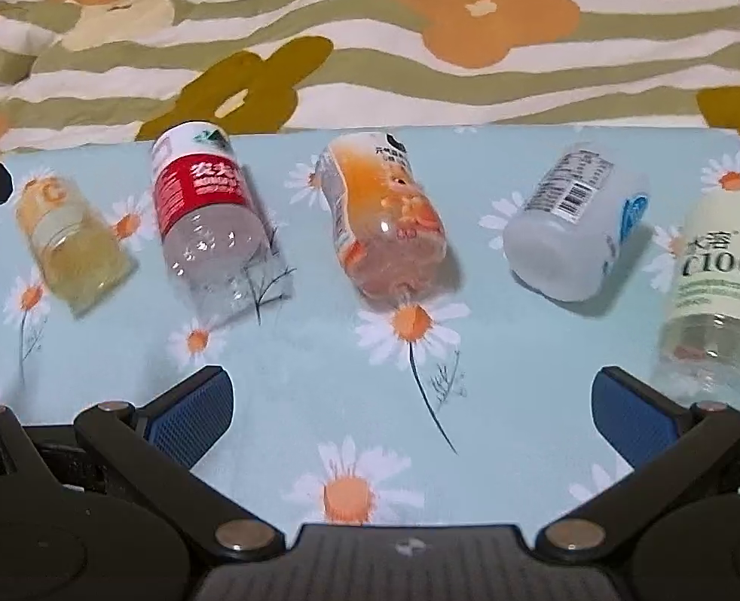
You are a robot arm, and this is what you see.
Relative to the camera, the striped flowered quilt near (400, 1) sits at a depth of 63.5 cm.
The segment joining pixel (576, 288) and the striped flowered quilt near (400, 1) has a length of 58.5 cm.
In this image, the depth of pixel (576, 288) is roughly 25.4 cm.
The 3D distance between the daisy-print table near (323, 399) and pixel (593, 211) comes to 18.0 cm.
